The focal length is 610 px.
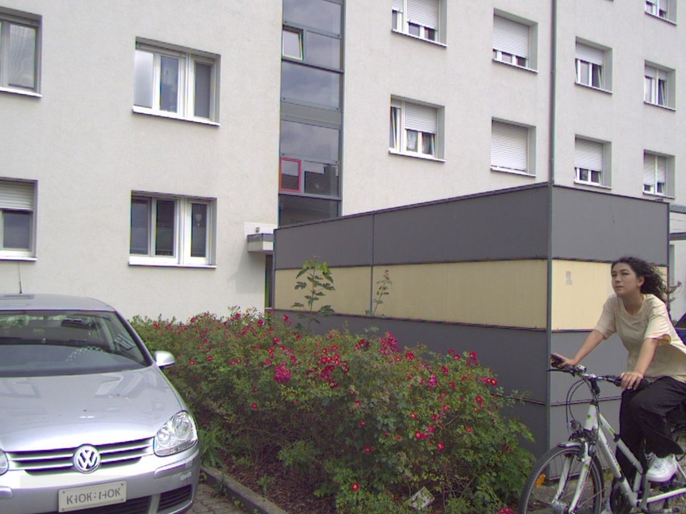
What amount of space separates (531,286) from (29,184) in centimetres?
900

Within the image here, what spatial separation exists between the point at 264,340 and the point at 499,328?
87.6 inches

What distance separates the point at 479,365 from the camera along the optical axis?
501 cm

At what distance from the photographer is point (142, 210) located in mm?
11661

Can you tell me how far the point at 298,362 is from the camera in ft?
16.2

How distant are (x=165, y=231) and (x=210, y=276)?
1237 mm

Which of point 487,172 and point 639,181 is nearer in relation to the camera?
point 487,172

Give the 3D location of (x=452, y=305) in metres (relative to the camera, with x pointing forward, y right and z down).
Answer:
(5.68, 0.98, 0.43)

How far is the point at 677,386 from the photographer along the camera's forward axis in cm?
396

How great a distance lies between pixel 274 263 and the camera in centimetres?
845

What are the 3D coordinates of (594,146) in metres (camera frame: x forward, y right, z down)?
(19.83, 7.66, -3.26)

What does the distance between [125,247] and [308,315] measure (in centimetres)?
613

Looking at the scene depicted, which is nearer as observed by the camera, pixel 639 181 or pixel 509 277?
pixel 509 277

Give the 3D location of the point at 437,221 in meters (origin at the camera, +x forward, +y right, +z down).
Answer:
(5.92, 0.88, -0.32)

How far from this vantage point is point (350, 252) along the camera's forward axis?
6.98 metres

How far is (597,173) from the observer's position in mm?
19845

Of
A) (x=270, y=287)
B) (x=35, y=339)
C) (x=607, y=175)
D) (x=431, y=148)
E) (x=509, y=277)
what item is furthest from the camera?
(x=607, y=175)

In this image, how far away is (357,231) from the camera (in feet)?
22.7

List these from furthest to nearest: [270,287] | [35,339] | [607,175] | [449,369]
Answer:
[607,175]
[270,287]
[35,339]
[449,369]

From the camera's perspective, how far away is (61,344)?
545 centimetres

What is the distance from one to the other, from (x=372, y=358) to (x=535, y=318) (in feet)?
4.69

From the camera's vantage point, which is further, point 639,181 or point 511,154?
point 639,181

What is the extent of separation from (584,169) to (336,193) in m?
9.46
